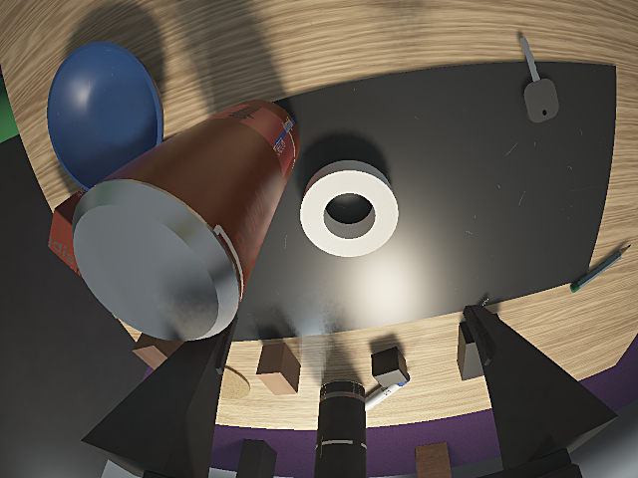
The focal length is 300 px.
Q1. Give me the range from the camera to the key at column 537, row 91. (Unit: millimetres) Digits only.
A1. 141

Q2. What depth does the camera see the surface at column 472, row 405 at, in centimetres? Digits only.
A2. 36.1

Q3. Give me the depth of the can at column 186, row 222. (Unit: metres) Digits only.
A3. 0.059

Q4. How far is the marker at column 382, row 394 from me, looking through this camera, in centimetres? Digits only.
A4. 31.3

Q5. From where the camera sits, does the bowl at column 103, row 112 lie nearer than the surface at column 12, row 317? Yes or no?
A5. Yes

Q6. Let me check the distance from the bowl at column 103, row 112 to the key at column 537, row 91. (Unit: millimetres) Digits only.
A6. 293

